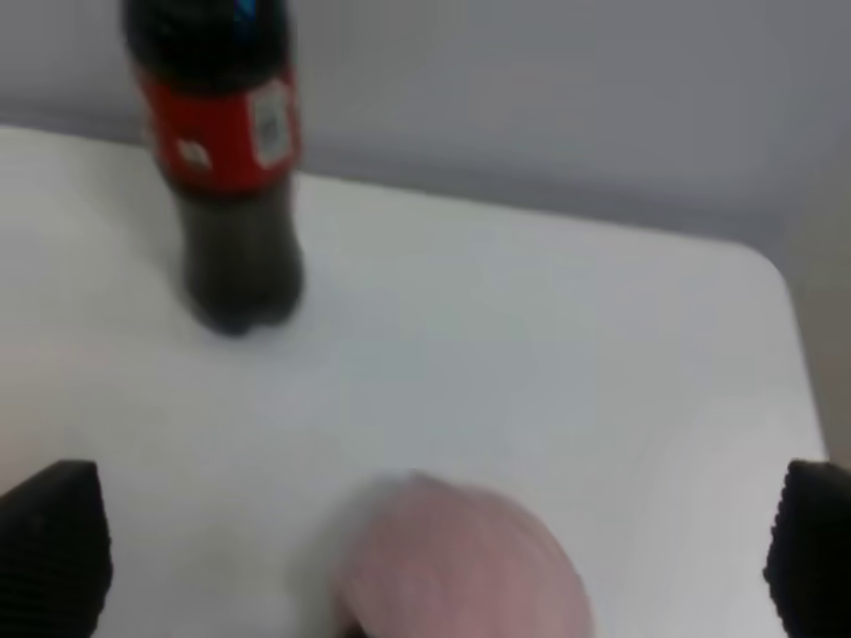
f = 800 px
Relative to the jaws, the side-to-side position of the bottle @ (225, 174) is 8.3 centimeters left.
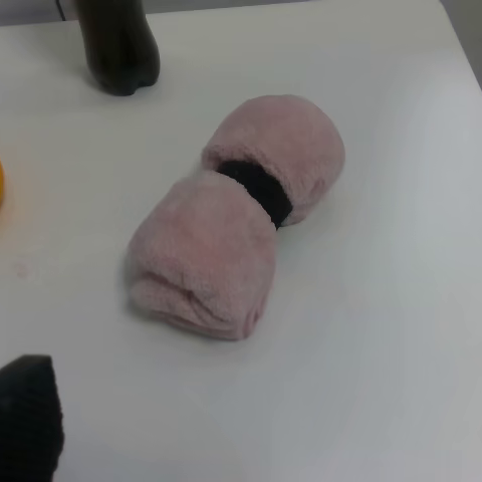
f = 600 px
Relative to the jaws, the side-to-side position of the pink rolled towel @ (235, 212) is 4.6 centimeters left.
